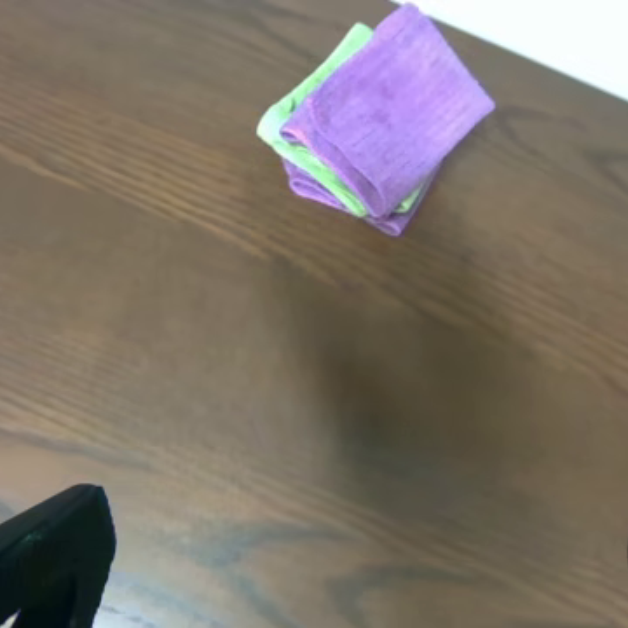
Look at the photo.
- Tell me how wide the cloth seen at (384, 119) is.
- I'd estimate 10.6 cm.
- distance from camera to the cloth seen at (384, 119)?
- I'd say 43.9 cm.
